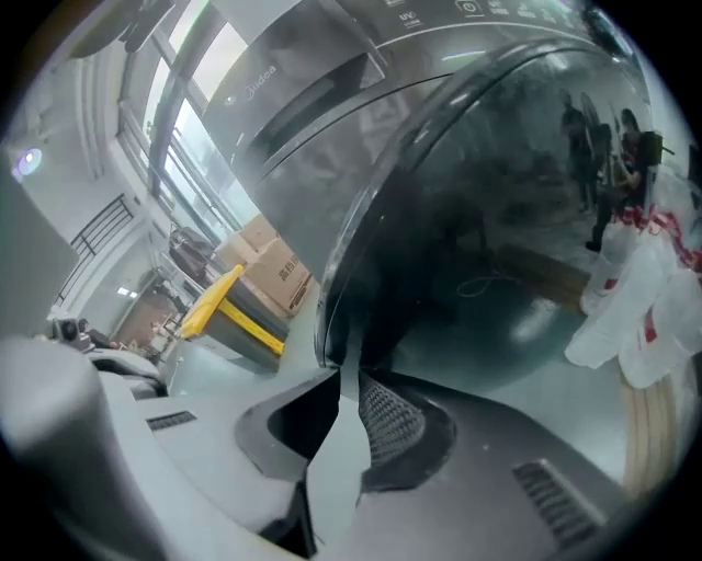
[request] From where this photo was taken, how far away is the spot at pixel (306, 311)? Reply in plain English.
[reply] 119.6cm, roughly.
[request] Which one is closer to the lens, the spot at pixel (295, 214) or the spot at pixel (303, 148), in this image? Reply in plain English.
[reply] Going with the spot at pixel (303, 148).
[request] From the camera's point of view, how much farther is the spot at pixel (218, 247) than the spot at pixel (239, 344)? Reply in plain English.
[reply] The spot at pixel (218, 247) is 36.4cm farther back.
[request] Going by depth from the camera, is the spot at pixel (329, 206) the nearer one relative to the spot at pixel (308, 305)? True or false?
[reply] true
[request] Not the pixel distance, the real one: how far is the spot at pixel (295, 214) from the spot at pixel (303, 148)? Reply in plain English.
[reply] Somewhere around 7.9cm.
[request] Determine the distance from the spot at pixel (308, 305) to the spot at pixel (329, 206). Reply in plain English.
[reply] 113.9cm or so.
